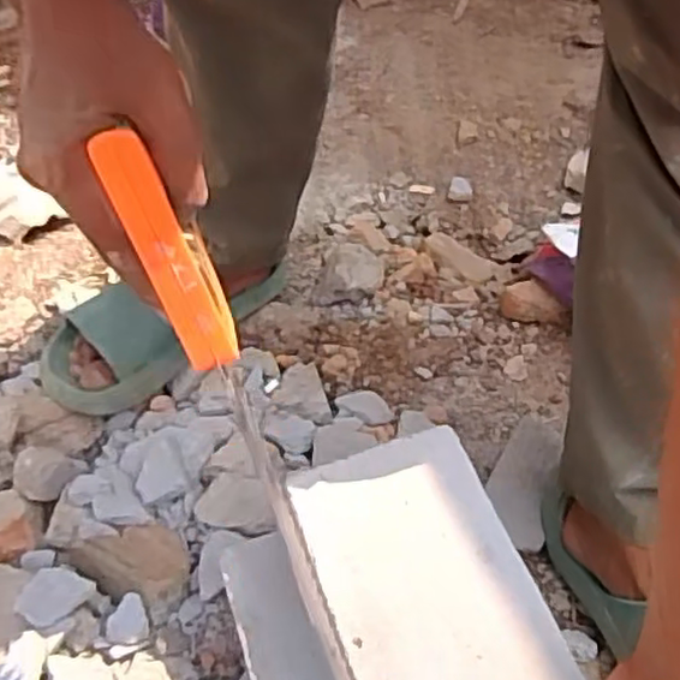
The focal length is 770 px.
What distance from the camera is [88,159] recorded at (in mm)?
366

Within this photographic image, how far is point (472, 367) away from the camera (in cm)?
89.2

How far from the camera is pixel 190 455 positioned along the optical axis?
2.567 feet

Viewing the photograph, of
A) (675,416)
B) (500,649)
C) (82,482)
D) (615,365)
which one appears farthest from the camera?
(82,482)

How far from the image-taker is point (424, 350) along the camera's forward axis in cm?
90.5

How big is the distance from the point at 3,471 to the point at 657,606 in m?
0.639

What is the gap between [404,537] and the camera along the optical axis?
1.792ft

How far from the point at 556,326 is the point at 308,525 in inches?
19.25

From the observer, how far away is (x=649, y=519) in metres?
0.588

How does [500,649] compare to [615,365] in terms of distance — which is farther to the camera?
[615,365]

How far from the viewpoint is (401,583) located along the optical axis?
524 mm

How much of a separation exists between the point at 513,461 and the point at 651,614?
377 millimetres

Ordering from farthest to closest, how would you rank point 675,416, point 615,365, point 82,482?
point 82,482
point 615,365
point 675,416

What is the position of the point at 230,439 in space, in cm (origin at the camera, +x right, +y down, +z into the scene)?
(-10.2, 10.1, 79.7)

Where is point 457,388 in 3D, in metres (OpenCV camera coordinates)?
(0.139, 0.058, 0.873)

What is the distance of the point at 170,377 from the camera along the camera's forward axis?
33.84 inches

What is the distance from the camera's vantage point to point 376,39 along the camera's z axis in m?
1.461

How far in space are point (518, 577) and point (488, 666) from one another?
6.4 centimetres

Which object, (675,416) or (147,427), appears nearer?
(675,416)

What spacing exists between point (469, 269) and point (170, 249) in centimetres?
67.7

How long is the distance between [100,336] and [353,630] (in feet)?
1.459

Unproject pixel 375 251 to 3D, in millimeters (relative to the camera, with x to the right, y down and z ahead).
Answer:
(54, -114, 1028)
